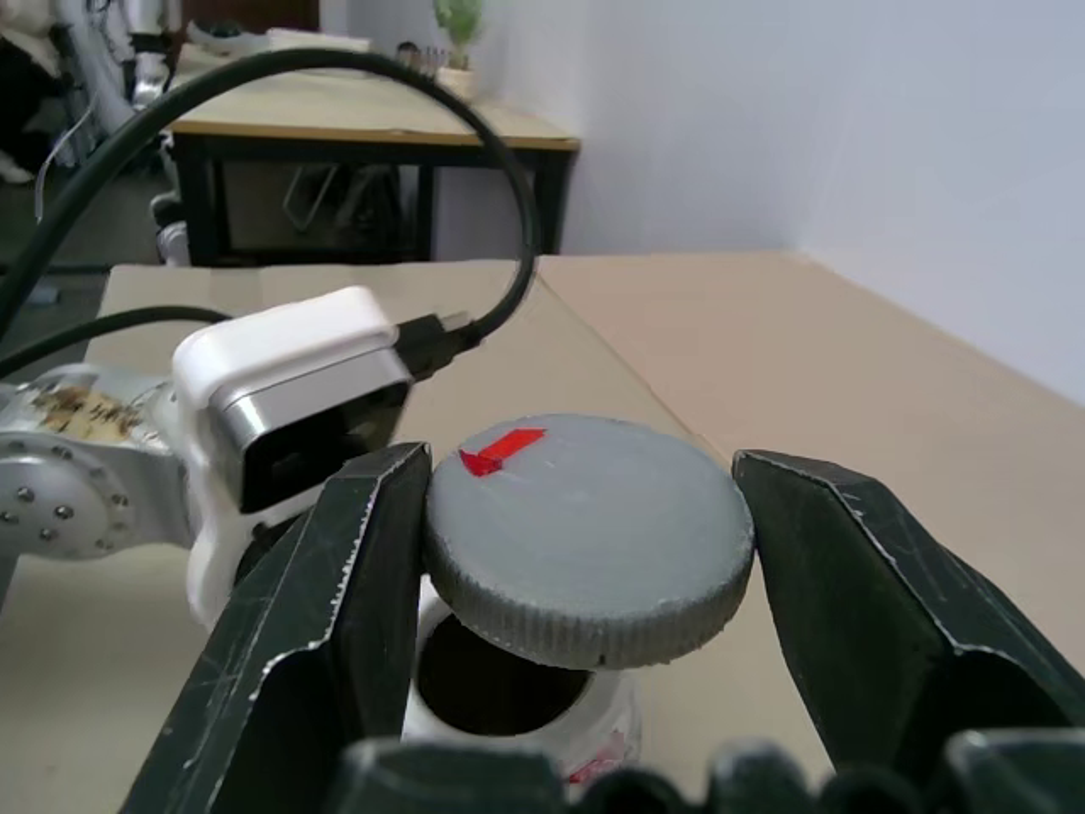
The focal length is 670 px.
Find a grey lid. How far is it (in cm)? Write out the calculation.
Position in the image: (600, 551)
Opposite edges: (429, 532), (751, 552)
Apparent span = √((751 - 429)² + (552 - 532)²) = 323 px
True span ≈ 4.3 cm
Depth = focal length · true span / apparent span = 670 · 4.3 / 323 = 8.9 cm
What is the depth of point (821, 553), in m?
0.079
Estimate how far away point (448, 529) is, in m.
0.090
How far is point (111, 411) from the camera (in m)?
0.222
